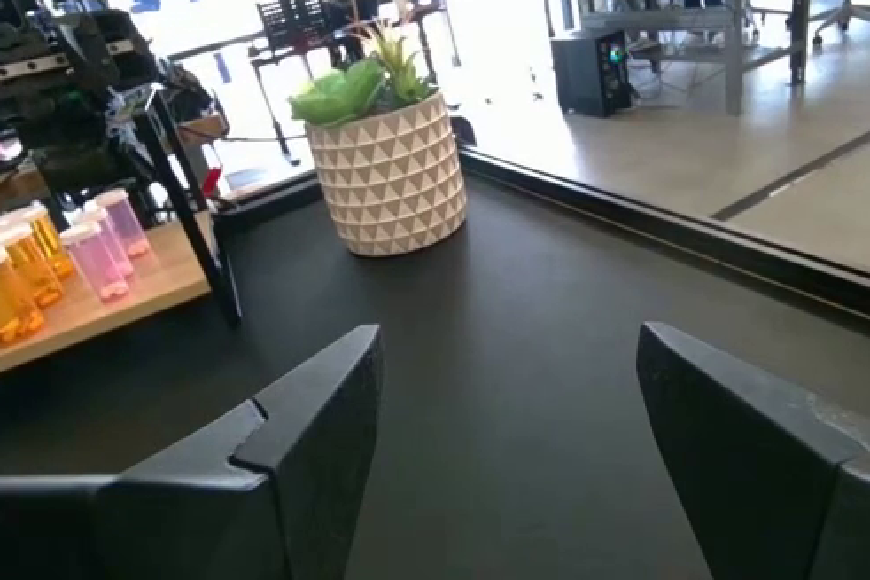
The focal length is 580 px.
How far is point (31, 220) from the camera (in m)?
0.482
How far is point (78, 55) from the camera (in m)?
0.442
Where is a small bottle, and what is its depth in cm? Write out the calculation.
Location: (112, 201)
Edge pixels: (107, 192), (145, 252)
Size in pixels = √((145 - 107)² + (252 - 192)²) = 71 px
Actual size ≈ 6.2 cm
Depth = focal length · actual size / size in pixels = 580 · 6.2 / 71 = 50.6 cm
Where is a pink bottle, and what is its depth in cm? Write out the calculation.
Location: (80, 236)
Edge pixels: (78, 226), (112, 300)
Size in pixels = √((112 - 78)² + (300 - 226)²) = 81 px
Actual size ≈ 6.4 cm
Depth = focal length · actual size / size in pixels = 580 · 6.4 / 81 = 45.8 cm
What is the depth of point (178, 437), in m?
0.360
